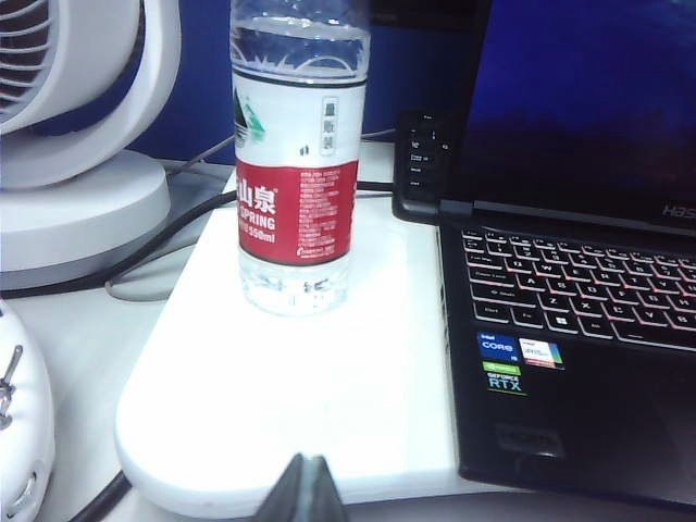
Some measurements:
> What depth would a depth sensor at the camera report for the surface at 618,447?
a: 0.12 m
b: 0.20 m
b: 0.20 m
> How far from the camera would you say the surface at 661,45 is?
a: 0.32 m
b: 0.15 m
a: 0.32 m
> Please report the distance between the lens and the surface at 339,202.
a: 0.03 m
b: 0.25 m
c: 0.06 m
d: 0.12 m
b: 0.25 m
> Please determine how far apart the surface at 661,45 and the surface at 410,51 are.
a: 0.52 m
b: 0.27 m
b: 0.27 m
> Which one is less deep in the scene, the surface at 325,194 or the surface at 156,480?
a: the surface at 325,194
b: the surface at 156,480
b: the surface at 156,480
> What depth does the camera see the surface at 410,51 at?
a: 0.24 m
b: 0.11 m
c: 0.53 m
c: 0.53 m
